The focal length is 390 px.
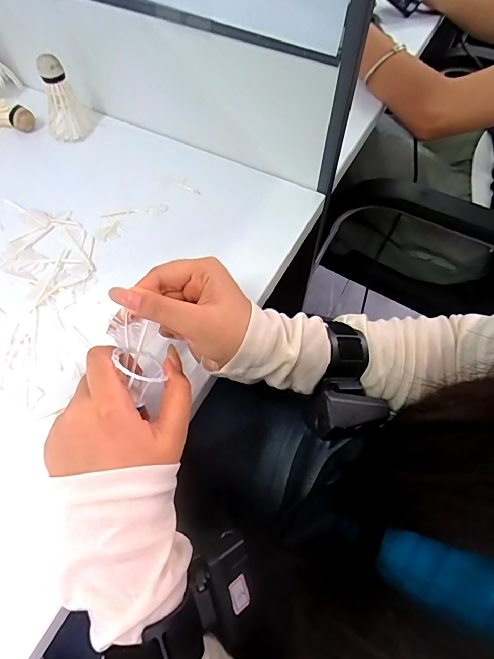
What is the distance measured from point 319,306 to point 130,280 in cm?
96.3

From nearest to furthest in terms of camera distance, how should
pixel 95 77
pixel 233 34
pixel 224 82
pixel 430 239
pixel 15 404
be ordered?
pixel 15 404 < pixel 233 34 < pixel 224 82 < pixel 95 77 < pixel 430 239

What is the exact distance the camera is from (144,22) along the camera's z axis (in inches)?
15.25

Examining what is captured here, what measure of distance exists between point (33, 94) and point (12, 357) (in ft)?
1.394

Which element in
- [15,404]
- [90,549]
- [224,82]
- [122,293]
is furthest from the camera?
[224,82]

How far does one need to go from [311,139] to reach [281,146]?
1.45 inches

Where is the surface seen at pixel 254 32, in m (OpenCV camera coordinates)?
(0.007, -0.268, 0.350)

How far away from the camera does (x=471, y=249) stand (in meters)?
0.665

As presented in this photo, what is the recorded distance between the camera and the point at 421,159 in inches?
24.83

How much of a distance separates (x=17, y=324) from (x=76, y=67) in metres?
0.342

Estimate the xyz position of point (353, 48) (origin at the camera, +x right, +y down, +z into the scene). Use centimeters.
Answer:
(8.6, -22.8, 31.5)

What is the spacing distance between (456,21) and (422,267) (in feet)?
1.486

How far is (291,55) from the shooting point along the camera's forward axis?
342 millimetres

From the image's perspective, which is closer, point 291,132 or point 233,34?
point 233,34

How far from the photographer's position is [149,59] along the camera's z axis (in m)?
0.418

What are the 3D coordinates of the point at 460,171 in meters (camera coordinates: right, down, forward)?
(0.341, -0.252, 0.620)

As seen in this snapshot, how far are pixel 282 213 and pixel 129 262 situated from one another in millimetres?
190

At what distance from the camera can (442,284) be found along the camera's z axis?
71.1 centimetres

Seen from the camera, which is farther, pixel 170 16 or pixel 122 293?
pixel 170 16

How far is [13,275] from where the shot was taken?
1.225ft

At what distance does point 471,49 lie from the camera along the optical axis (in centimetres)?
74.7

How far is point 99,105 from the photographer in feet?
1.676

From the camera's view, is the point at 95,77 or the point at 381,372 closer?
the point at 381,372
